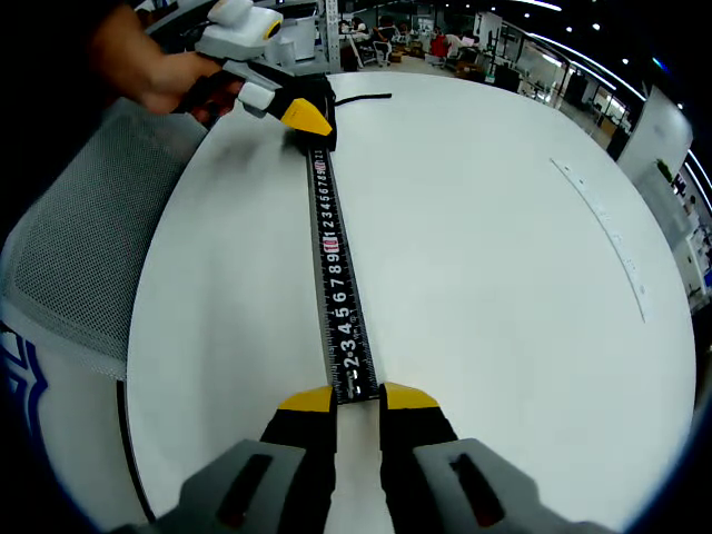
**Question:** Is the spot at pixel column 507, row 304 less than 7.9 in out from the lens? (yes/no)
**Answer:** Yes.

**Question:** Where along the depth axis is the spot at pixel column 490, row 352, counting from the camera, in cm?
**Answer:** 13 cm.

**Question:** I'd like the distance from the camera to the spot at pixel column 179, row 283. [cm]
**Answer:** I'd estimate 16 cm.

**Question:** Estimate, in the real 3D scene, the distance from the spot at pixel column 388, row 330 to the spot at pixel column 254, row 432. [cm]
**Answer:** They're about 11 cm apart.

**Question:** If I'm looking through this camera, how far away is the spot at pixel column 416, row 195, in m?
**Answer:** Estimated at 0.20 m.

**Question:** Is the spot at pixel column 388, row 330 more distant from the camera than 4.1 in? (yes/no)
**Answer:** Yes.

